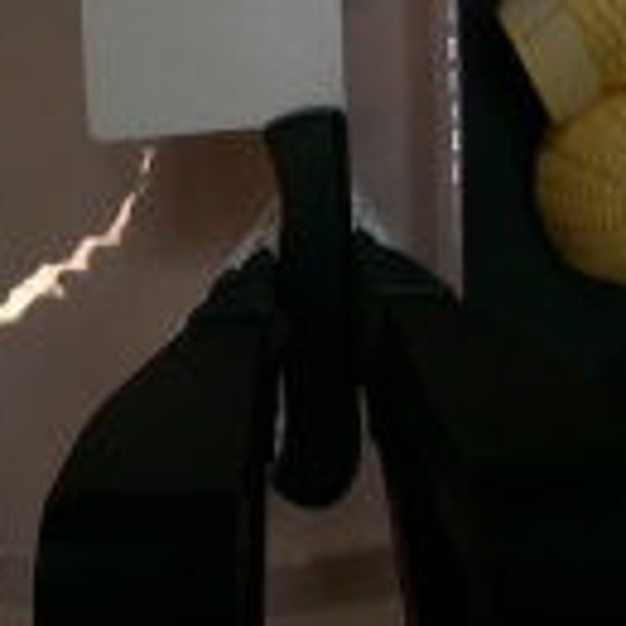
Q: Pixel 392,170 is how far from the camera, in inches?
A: About 7.4 inches
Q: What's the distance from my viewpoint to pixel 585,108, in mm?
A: About 171 millimeters
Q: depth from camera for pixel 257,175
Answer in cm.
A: About 19.0 centimeters
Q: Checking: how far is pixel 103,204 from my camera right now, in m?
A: About 0.193 meters
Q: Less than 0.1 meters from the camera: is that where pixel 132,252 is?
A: No
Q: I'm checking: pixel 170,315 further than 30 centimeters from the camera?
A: No
